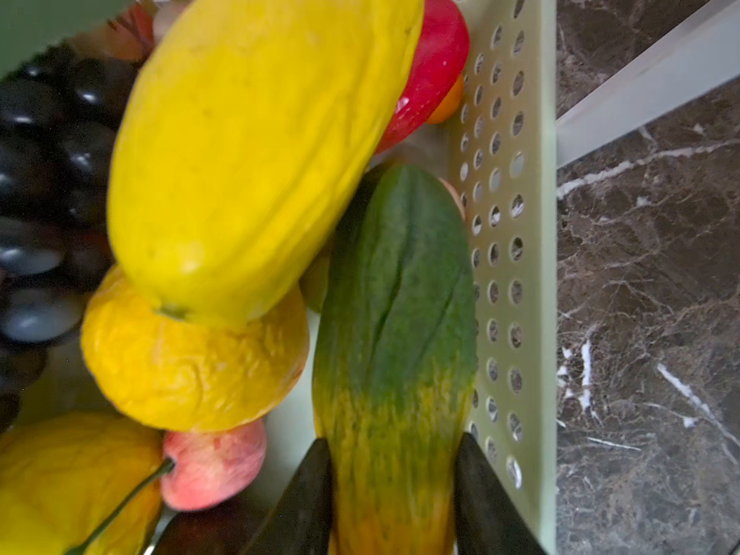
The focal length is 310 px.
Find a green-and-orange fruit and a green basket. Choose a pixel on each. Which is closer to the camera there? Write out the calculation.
Green-and-orange fruit: at (395, 288), depth ≈ 7.5 cm
Green basket: at (503, 240), depth ≈ 12.2 cm
Comparison: 7.5 < 12.2
Closer: green-and-orange fruit
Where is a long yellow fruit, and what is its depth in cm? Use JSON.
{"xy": [248, 158], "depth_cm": 5.8}
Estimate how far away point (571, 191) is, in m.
0.200
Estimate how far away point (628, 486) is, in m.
0.196
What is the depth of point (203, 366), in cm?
9.2
